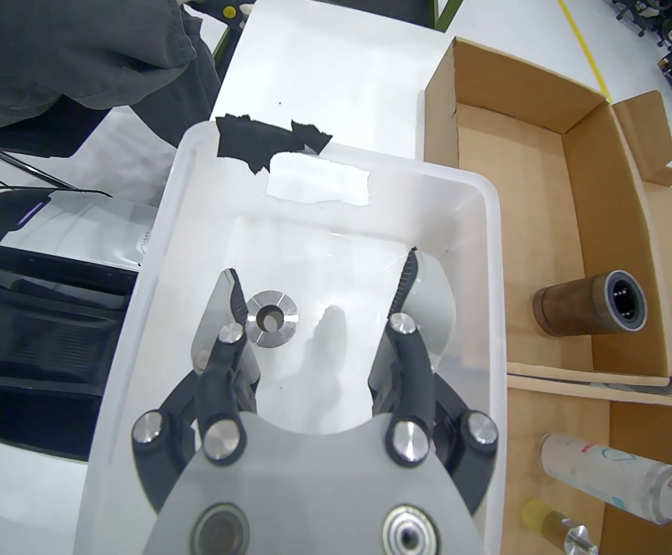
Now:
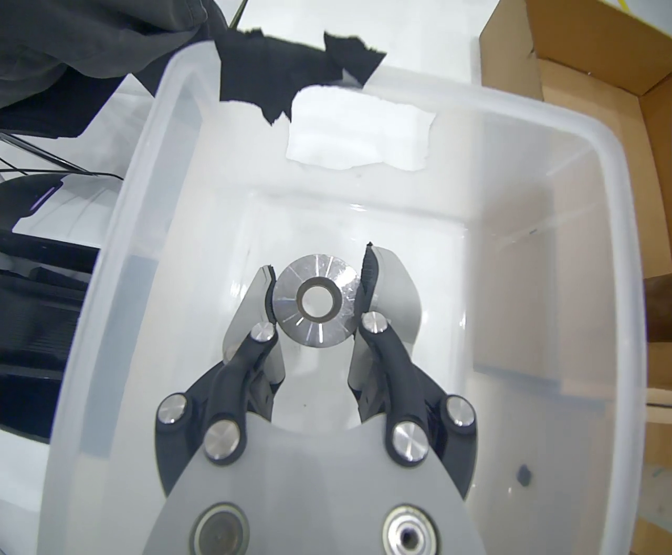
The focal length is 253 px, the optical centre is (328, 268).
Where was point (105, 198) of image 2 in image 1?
[93, 213]
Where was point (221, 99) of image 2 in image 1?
[218, 155]
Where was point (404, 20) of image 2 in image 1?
[365, 75]
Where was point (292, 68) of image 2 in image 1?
[270, 141]
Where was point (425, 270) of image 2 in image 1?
[376, 280]
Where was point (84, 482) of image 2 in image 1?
[121, 426]
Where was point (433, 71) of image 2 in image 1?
[387, 119]
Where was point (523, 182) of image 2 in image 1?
[441, 214]
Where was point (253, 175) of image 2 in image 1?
[239, 204]
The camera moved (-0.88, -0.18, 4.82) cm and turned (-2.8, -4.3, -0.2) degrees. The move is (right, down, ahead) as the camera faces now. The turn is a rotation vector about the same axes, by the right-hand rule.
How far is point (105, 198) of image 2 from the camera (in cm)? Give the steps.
Same point in image 1: (93, 213)
Lens distortion: too large to triangulate
Depth by eye ~ 41.6 cm
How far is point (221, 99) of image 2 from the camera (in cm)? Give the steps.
Same point in image 1: (218, 155)
Lens distortion: small
Without the rotation = (218, 155) rotated by (2.8, 4.3, 0.2) degrees = (238, 143)
Shift in y = 143 - 99 = 44 px
Pixels from centre = 143 - 268 = -125 px
Depth = (focal length * move down - pixels from centre * move ahead) / shift = (253 * (-0.18) - (-125) * 4.82) / 44 = (-45.54 - (-602.5)) / 44 = 556.96 / 44 = 12.7 cm
